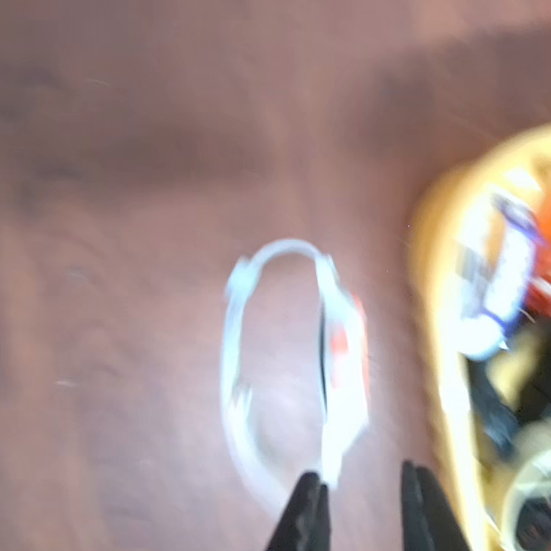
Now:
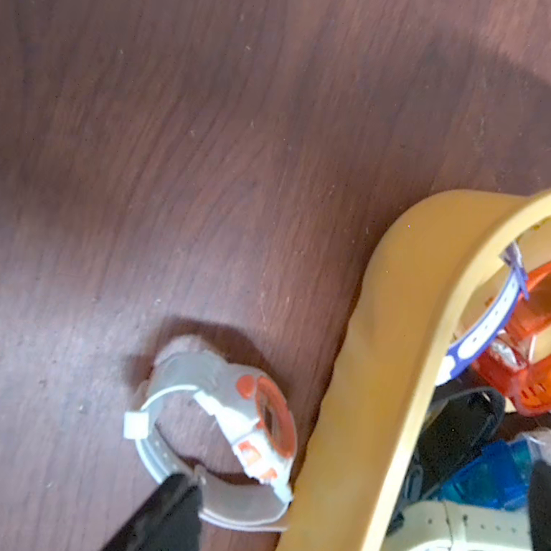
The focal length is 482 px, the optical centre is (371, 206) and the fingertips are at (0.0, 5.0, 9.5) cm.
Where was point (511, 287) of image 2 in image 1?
[509, 237]
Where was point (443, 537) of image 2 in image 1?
out of view
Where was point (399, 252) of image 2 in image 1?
[413, 250]
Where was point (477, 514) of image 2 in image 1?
out of view
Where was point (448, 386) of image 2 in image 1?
[510, 329]
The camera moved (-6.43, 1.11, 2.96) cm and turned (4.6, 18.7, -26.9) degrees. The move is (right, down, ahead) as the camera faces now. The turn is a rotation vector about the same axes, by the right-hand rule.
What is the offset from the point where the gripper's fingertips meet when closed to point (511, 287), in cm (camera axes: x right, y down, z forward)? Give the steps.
Match in image 1: (509, 237)
Lens distortion: small
Without the rotation = (509, 237) rotated by (-4.6, -18.7, 26.9) degrees = (317, 296)
Shift in x = 317 − 511 = -194 px
Pixels from centre = 317 − 371 = -54 px
Depth = (focal length × move right − pixels from centre × move ahead) / shift = (482 × (-6.43) − (-54) × 2.96) / (-194) = (-3099.26 − (-159.84)) / (-194) = -2939.42 / (-194) = 15.2 cm
Right of the camera ≈ 4.4 cm
Down from the camera ≈ 2.4 cm
Offset = (right, down, depth) − fingertips = (4.4, 2.4, 15.2) − (0.0, 5.0, 9.5) = (4.4, -2.6, 5.7) cm
Between the fingers? no
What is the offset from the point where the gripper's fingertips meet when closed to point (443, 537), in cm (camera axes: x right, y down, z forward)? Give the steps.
Match in image 1: out of view, so can't triangulate
Depth ≈ 16.1 cm
Right of the camera ≈ 2.4 cm
Down from the camera ≈ 10.3 cm
Offset = (right, down, depth) − fingertips = (2.4, 10.3, 16.1) − (0.0, 5.0, 9.5) = (2.4, 5.3, 6.6) cm
Between the fingers? no
